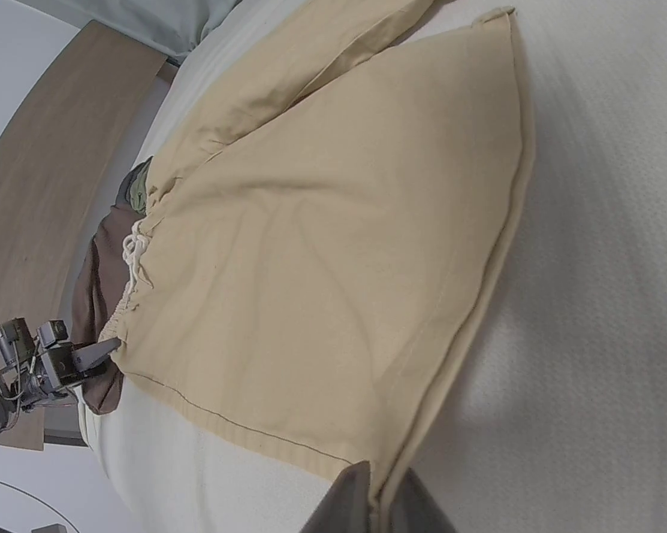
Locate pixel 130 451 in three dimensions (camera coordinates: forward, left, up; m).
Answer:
(0.302, 0.251, -0.212)

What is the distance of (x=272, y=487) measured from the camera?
136 millimetres

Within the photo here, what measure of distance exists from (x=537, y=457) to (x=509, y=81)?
0.14m

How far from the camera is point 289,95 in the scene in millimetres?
211

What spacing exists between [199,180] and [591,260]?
26.9 centimetres

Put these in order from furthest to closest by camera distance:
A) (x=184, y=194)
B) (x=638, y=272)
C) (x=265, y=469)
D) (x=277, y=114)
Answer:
1. (x=184, y=194)
2. (x=277, y=114)
3. (x=265, y=469)
4. (x=638, y=272)

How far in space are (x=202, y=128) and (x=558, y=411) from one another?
326mm

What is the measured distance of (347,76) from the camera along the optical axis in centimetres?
16.3

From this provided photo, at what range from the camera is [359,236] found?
0.13 meters

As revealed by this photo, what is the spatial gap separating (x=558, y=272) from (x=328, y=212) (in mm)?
105

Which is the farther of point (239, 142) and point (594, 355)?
point (239, 142)

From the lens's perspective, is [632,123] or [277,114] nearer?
[632,123]

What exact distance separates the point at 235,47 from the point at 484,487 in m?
0.73

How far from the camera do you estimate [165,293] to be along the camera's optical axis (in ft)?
0.93

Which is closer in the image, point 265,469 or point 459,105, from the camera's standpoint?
point 459,105

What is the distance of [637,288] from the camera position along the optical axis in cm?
6.4

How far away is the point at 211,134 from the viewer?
270 mm

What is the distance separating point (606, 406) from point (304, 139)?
0.18m

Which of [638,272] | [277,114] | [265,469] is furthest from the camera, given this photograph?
[277,114]

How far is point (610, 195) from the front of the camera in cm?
7.7

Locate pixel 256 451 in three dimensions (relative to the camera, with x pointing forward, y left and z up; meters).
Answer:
(0.145, 0.043, -0.095)

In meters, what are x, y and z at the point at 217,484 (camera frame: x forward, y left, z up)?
(0.169, 0.080, -0.138)

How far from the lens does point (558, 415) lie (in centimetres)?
6.9
